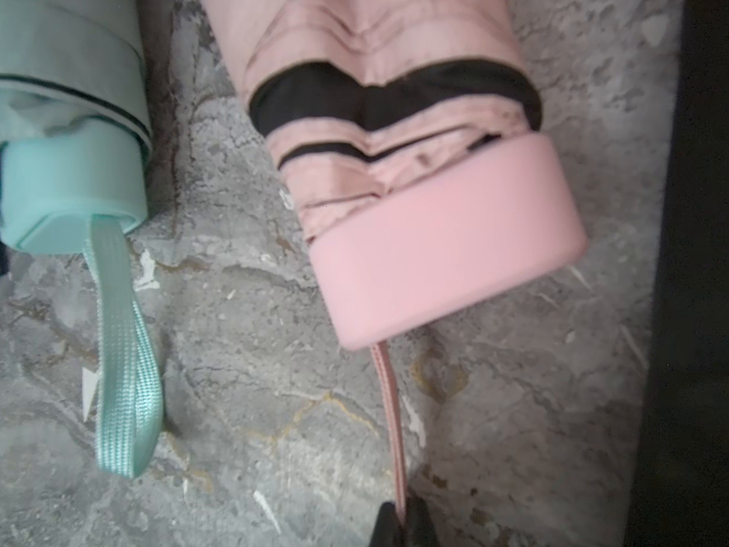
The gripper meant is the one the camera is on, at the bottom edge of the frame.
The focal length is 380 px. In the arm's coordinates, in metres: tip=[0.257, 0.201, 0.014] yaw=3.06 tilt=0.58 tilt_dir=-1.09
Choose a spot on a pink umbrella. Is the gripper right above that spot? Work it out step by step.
Pink umbrella: at (412, 169)
Where the gripper would land: (415, 514)
Offset right in the image ≈ 0.009 m
Offset up in the image ≈ 0.074 m
Image right, in the arm's axes = (cos(yaw), sin(yaw)) = (cos(3.06), sin(3.06)) = (-0.997, 0.082)
Image up, in the arm's axes = (-sin(yaw), cos(yaw)) = (-0.082, -0.997)
Move = offset right × image right + offset up × image up = 0.009 × (-0.997, 0.082) + 0.074 × (-0.082, -0.997) = (-0.015, -0.073) m
Target = tip + move = (0.257, 0.201) + (-0.015, -0.073) = (0.242, 0.128) m
Length of the move = √((-0.015)² + (-0.073)²) = 0.075 m
Lined up (within 0.02 m)? 0.075 ≥ 0.02, so no
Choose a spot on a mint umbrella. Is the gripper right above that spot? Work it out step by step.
Mint umbrella: at (34, 94)
Where the gripper would land: (415, 514)
Offset right in the image ≈ -0.087 m
Offset up in the image ≈ 0.100 m
Image right, in the arm's axes = (cos(yaw), sin(yaw)) = (cos(3.06), sin(3.06)) = (-0.997, 0.082)
Image up, in the arm's axes = (-sin(yaw), cos(yaw)) = (-0.082, -0.997)
Move = offset right × image right + offset up × image up = -0.087 × (-0.997, 0.082) + 0.100 × (-0.082, -0.997) = (0.079, -0.107) m
Target = tip + move = (0.257, 0.201) + (0.079, -0.107) = (0.336, 0.094) m
Length of the move = √(0.079² + (-0.107)²) = 0.133 m
Lined up (within 0.02 m)? 0.133 ≥ 0.02, so no
